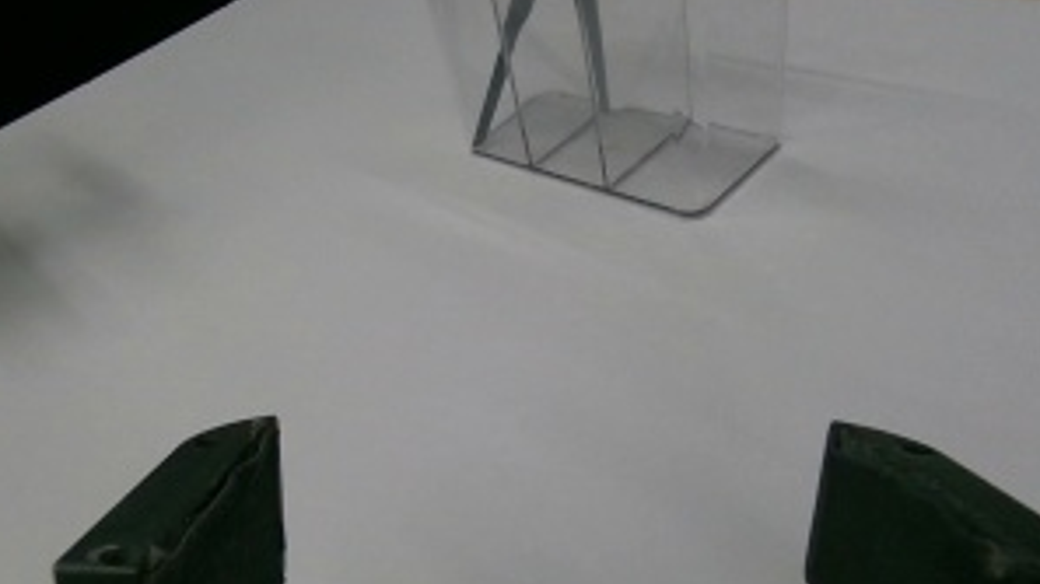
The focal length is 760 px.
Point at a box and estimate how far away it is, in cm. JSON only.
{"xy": [628, 82], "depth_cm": 25.4}
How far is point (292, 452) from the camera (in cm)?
24.9
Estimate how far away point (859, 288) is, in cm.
23.3
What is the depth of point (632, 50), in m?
0.244
